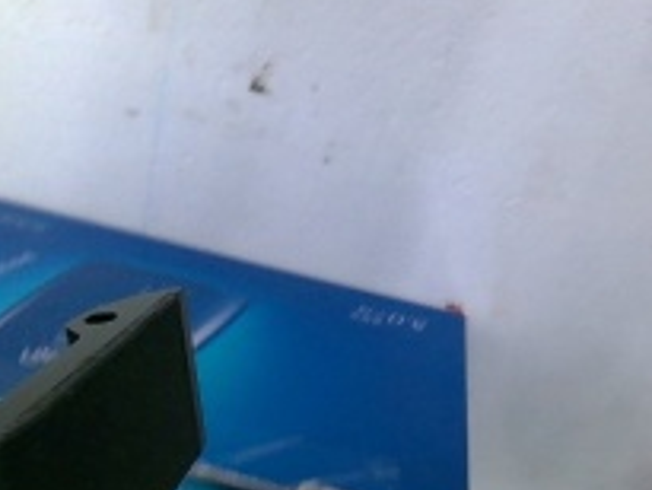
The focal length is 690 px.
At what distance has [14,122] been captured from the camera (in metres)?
0.347

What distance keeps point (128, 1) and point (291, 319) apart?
0.154 metres

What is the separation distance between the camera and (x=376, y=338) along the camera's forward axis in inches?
11.15

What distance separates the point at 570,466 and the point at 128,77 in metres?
0.284

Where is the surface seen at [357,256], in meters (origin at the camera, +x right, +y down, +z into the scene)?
(0.016, 0.006, 0.333)

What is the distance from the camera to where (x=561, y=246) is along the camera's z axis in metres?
0.314

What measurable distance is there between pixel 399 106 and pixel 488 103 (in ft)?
0.130

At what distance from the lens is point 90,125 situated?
340 millimetres

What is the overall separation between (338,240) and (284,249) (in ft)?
0.086

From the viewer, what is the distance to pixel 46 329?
0.774 feet

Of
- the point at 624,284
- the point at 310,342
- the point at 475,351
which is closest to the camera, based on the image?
the point at 310,342

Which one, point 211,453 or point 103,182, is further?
point 103,182

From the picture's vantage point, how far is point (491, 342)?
0.332 meters

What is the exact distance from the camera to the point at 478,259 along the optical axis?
1.060 ft

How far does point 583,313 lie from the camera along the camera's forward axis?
320mm

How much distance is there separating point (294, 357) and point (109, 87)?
159mm

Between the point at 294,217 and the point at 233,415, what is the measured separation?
14.0 cm

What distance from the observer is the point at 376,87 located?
0.312 meters

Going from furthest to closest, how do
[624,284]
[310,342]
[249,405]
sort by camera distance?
[624,284] → [310,342] → [249,405]

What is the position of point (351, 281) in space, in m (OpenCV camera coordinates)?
(0.013, 0.018, 0.337)

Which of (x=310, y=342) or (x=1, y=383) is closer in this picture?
(x=1, y=383)

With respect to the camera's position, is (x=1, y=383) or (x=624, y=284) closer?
(x=1, y=383)

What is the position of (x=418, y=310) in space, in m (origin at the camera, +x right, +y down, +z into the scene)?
(0.044, 0.031, 0.324)
